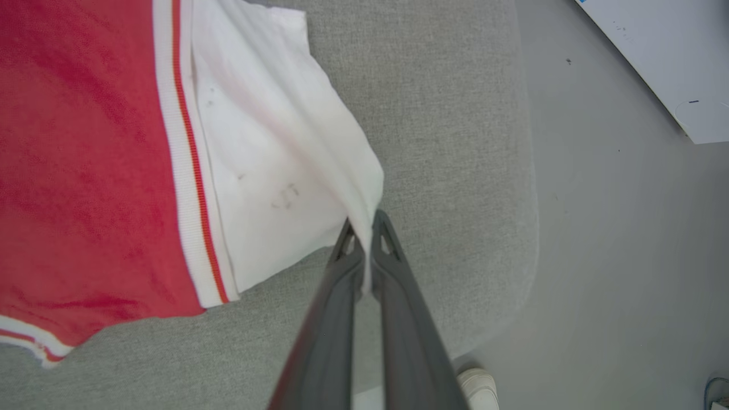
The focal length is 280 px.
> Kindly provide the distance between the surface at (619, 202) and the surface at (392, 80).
about 83.6cm
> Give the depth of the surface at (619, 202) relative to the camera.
about 69.3cm
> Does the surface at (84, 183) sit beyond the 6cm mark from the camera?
yes
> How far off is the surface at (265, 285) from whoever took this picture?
about 14.9cm
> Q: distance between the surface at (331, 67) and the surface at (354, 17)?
about 3.2cm
